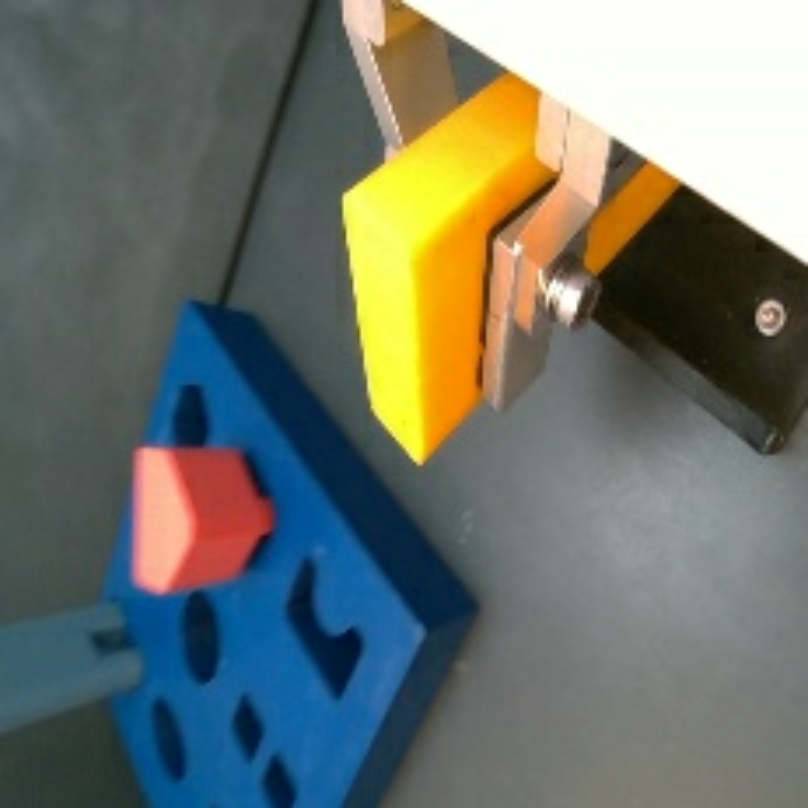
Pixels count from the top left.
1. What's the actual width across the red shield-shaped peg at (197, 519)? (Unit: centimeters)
~6.9 centimetres.
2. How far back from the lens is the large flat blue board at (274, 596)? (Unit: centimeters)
~29.5 centimetres.
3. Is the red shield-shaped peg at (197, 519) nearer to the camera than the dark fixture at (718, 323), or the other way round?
The dark fixture.
